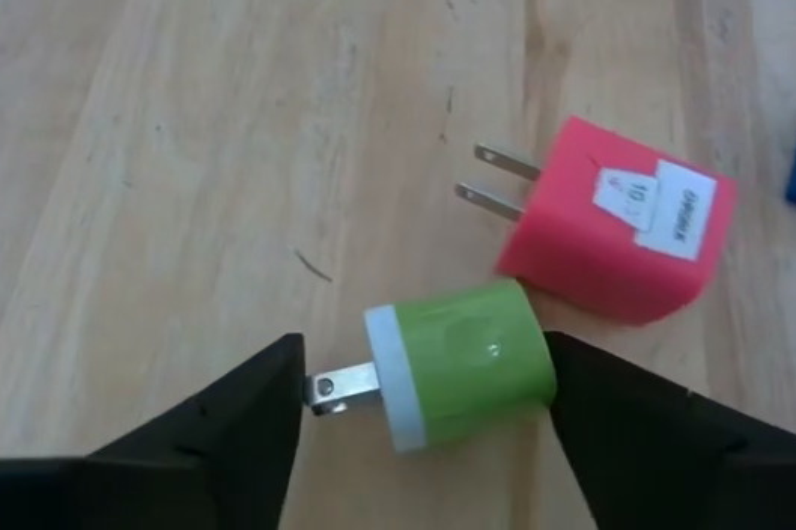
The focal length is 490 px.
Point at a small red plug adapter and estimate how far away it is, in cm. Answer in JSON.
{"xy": [617, 238], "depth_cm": 10.0}
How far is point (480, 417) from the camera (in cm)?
9.9
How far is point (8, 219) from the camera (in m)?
0.147
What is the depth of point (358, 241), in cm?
14.0
